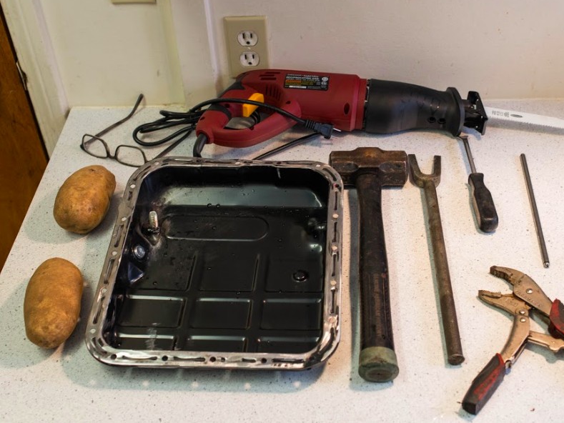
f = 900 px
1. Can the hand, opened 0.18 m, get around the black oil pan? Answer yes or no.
No.
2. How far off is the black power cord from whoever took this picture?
1.28 m.
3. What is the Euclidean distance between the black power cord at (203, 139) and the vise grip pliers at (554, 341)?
0.55 m.
